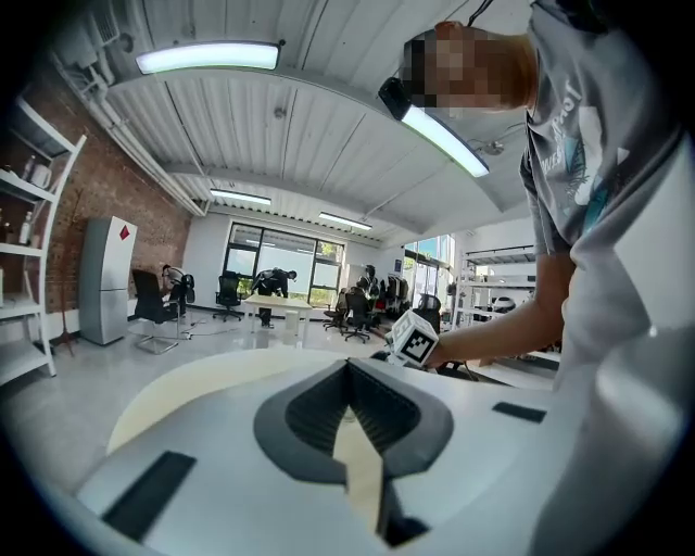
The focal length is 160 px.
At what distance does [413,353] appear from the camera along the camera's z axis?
286mm

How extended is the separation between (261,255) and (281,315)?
1996 mm

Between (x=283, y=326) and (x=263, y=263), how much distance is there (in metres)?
2.135

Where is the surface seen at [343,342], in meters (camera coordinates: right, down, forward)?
(-0.106, 1.484, 3.613)

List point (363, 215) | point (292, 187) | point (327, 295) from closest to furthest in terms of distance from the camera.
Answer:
point (292, 187), point (363, 215), point (327, 295)

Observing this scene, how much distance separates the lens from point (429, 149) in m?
1.713

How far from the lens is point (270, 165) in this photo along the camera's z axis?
94.48 inches

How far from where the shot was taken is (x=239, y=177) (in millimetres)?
2499

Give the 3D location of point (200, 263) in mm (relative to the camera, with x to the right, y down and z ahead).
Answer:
(-4357, -437, 3857)

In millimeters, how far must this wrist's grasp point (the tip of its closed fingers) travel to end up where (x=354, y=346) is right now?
3622

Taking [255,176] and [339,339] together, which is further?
[339,339]

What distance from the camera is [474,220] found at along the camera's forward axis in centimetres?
308.5

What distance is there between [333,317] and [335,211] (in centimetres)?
288.8

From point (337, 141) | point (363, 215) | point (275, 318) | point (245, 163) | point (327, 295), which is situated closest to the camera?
point (337, 141)

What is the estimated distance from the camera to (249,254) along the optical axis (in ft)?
15.346

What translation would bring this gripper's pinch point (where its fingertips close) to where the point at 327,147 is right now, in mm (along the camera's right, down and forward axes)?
(-306, -1928, 1856)

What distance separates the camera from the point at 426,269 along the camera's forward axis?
6.039m

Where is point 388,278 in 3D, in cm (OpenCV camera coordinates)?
(153.6, 1.6, 620.0)

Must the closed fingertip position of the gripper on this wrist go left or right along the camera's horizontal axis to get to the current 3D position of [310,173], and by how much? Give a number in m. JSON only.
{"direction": "left", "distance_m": 0.696}

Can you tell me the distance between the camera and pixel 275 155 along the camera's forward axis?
2157mm

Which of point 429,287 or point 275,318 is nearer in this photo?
point 275,318

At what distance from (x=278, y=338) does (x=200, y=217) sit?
170.17 inches

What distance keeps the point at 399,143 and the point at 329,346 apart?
145.04 inches

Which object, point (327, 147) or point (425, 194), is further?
point (425, 194)

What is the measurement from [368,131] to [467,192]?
80.79 inches

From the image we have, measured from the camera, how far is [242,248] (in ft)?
15.020

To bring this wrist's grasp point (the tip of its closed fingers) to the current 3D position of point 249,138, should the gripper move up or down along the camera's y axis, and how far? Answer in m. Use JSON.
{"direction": "up", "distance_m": 2.091}
